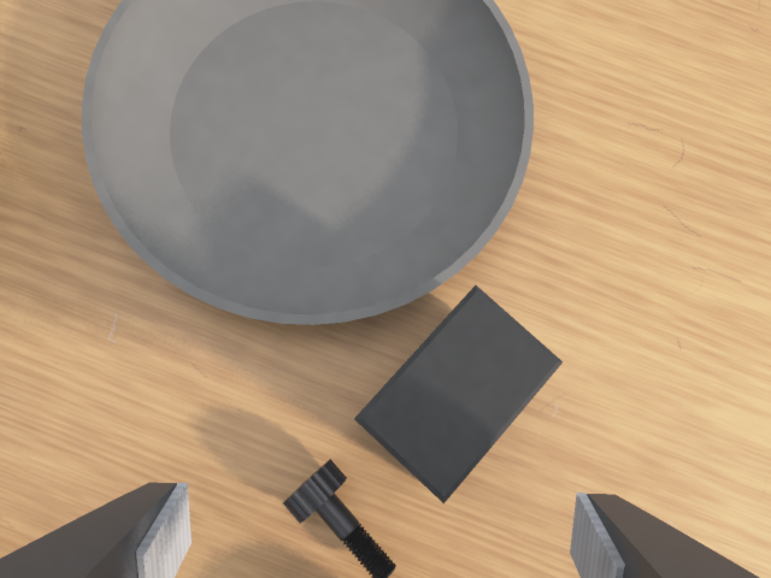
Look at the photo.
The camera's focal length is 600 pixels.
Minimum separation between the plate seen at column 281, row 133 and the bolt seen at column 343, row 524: 4.2 cm
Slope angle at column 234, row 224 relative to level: 0 degrees
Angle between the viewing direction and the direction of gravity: 12 degrees
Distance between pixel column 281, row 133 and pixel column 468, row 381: 11.4 cm
